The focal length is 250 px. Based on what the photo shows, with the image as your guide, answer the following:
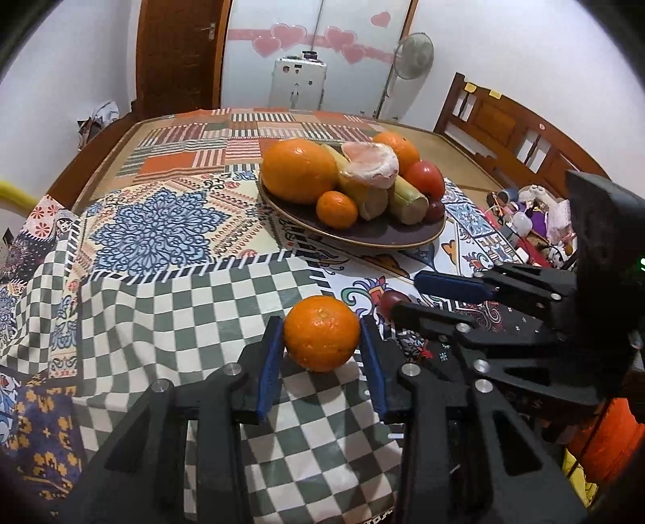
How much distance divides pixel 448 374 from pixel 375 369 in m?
0.098

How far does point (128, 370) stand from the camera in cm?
10.2

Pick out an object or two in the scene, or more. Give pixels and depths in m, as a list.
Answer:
- wooden headboard [504,129]: 0.994 m
- small orange [321,333]: 0.103 m
- patchwork cloth [153,230]: 0.187 m

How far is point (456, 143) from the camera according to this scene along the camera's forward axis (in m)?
1.380

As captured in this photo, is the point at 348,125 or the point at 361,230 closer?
the point at 361,230

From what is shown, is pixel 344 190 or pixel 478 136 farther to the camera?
pixel 478 136

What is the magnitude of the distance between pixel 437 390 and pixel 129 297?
0.186 m

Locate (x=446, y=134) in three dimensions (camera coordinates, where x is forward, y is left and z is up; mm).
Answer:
(1446, -872, 889)

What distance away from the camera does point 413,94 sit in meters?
1.647

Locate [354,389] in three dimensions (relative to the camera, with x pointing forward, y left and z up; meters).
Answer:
(0.128, -0.018, -0.075)

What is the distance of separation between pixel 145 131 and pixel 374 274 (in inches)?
44.83

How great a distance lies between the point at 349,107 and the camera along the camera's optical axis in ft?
6.385

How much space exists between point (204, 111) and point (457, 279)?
130.1 cm

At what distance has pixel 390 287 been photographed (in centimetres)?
18.7

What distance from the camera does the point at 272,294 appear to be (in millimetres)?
166

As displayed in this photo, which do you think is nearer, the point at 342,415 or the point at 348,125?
the point at 342,415

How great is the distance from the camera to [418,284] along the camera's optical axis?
16.8 cm

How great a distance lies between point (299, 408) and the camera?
11.6cm
